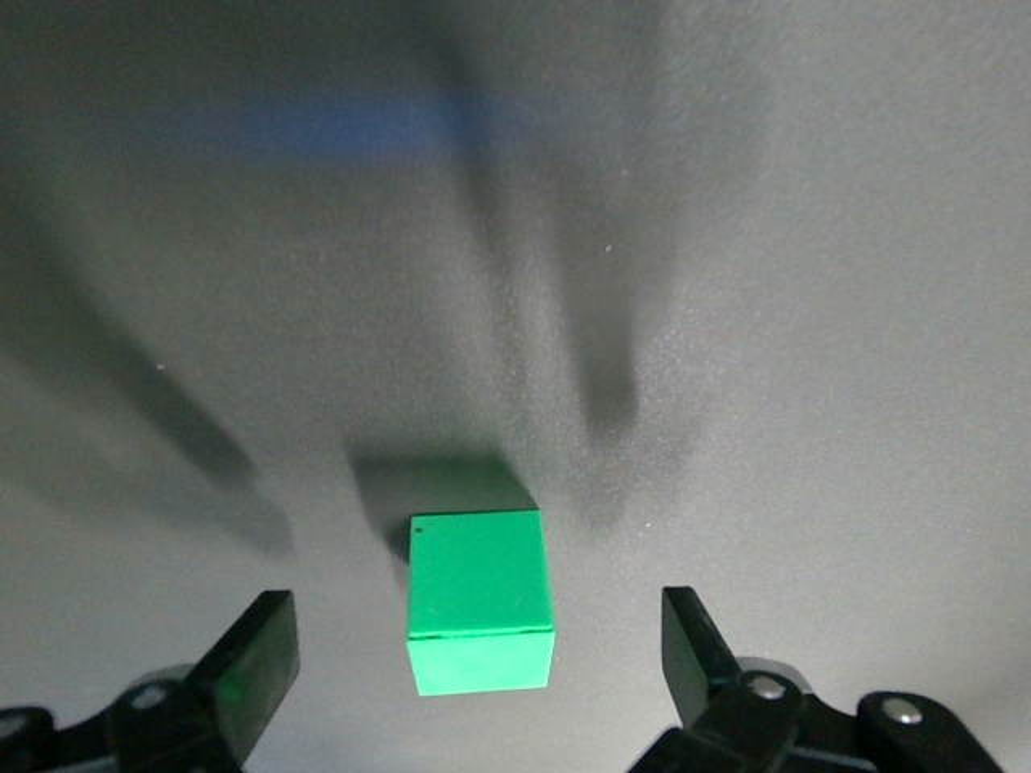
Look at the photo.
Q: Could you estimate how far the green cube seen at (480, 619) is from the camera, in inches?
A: 6 in
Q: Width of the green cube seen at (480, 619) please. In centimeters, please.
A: 3 cm
